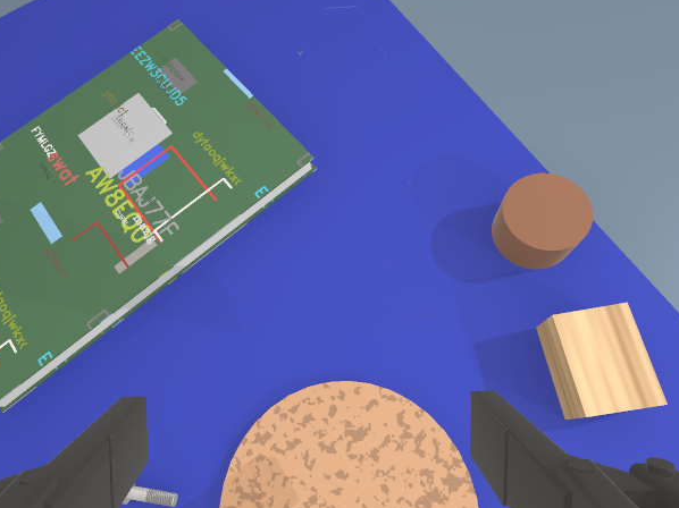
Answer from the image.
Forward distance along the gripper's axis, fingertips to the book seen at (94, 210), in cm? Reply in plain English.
Still 10.8 centimeters.
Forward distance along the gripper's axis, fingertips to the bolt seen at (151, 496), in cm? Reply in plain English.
Still 5.3 centimeters.
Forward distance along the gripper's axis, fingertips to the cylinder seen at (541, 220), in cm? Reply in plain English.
Still 6.1 centimeters.
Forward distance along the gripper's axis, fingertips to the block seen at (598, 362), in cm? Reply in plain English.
Still 3.6 centimeters.
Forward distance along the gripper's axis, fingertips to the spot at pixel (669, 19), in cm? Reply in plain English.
Still 12.2 centimeters.
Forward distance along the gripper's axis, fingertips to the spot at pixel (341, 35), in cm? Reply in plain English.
Still 14.8 centimeters.
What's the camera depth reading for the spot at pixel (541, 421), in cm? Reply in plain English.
I'd say 19.6 centimeters.
